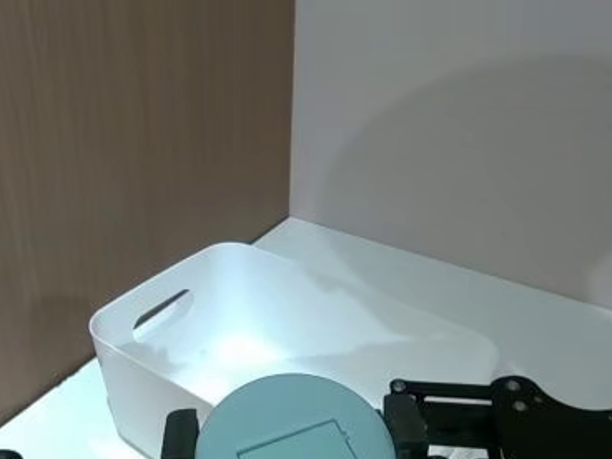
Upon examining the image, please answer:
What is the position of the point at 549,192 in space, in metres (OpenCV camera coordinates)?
(0.278, -0.043, 0.765)

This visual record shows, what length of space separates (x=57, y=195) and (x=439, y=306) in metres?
0.450

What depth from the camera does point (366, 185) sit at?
882mm

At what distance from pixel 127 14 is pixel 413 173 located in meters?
0.412

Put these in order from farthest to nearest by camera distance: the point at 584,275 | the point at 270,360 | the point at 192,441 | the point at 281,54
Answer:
the point at 281,54 → the point at 584,275 → the point at 270,360 → the point at 192,441

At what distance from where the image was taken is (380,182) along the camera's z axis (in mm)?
869

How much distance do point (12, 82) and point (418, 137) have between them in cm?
48.7

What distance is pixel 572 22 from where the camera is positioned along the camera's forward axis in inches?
26.89

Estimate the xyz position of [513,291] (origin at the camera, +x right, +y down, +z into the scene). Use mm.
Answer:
(251, 75, 815)

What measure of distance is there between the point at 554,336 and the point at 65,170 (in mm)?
542

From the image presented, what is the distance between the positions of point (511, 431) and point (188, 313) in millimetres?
459

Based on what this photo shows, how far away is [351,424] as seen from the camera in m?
0.172

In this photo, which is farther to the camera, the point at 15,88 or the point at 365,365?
the point at 365,365

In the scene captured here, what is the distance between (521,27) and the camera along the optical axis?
2.326 feet

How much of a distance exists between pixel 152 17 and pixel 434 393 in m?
0.491

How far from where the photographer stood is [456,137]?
0.794m

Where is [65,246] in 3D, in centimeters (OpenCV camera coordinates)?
(-22.4, 1.6, 59.8)

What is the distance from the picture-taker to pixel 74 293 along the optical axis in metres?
0.625

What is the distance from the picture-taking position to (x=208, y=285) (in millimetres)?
661

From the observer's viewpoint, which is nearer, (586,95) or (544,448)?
(544,448)

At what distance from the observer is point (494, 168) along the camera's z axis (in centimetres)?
78.6

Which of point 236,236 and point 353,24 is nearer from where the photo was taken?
point 353,24

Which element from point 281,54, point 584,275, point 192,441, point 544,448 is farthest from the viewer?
point 281,54
